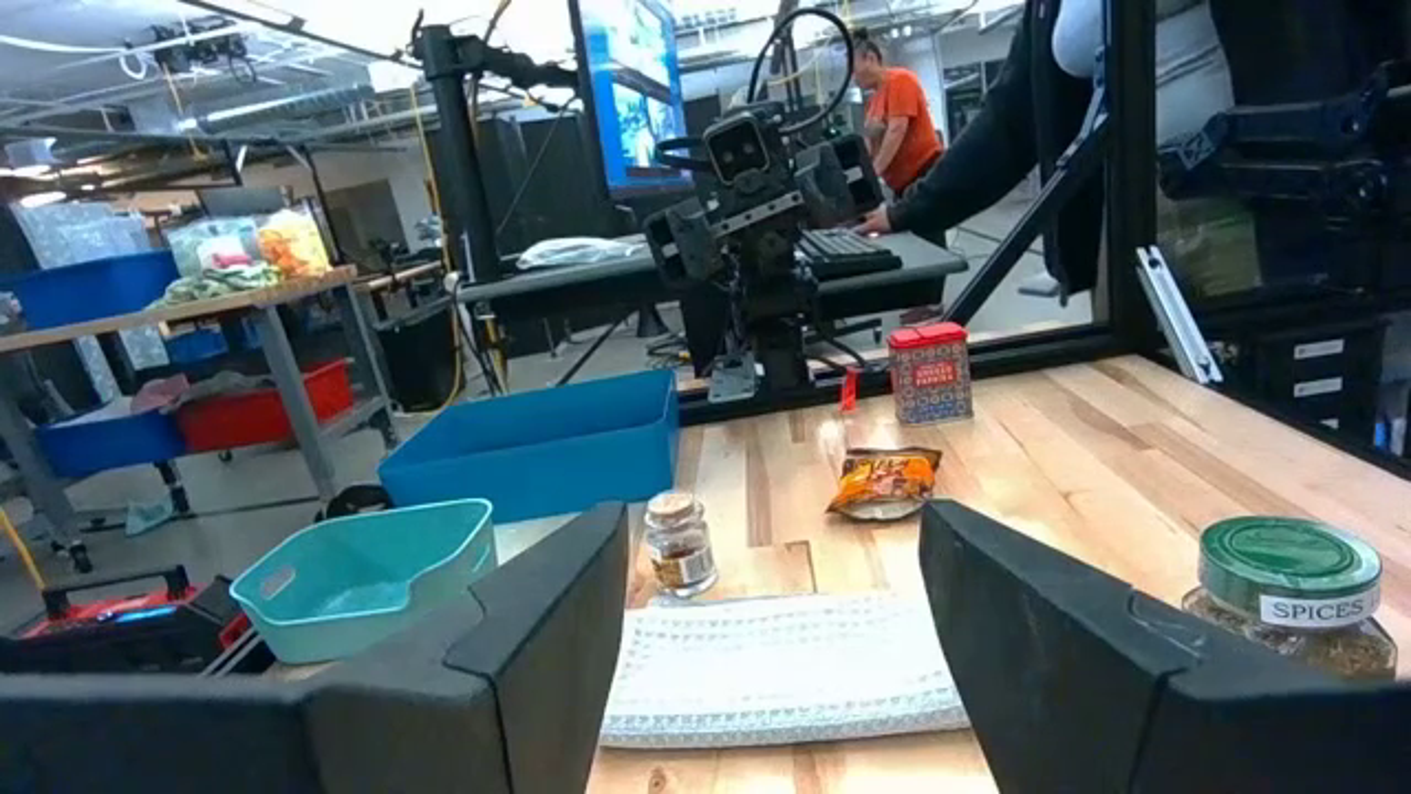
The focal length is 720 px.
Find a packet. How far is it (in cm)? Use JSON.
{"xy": [889, 475], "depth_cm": 53.7}
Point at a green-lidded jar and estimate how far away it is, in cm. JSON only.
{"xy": [1290, 574], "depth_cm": 21.2}
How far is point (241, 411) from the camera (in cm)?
299.9
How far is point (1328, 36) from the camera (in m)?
0.719
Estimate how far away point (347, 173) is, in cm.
469.2
